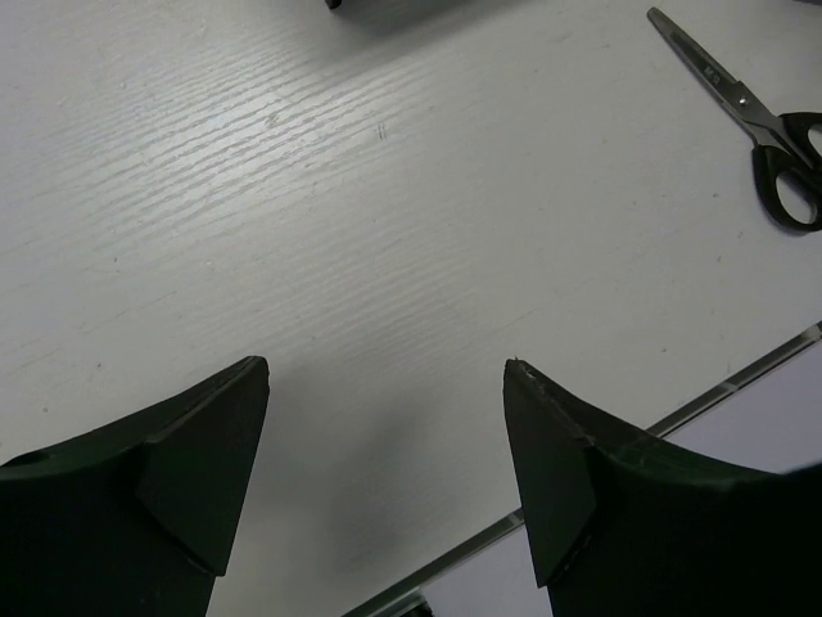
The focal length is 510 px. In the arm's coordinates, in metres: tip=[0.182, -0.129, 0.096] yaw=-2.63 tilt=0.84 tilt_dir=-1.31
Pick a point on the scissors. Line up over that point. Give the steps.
Scissors: pixel (786, 153)
Where the gripper would land: (341, 334)
Error right in the image ≈ 0.246 m
Error up in the image ≈ 0.095 m
Image right, in the arm's axes = (cos(yaw), sin(yaw)) = (cos(-2.63), sin(-2.63)) = (-0.872, -0.490)
Image up, in the arm's axes = (-sin(yaw), cos(yaw)) = (0.490, -0.872)
Move = error right × image right + error up × image up = 0.246 × (-0.872, -0.490) + 0.095 × (0.490, -0.872) = (-0.168, -0.203) m
New position = tip + move = (0.182, -0.129) + (-0.168, -0.203) = (0.014, -0.332) m
Distance to move = √((-0.168)² + (-0.203)²) = 0.264 m
Lined up before moving (within 0.02 m)? 0.264 ≥ 0.02, so no
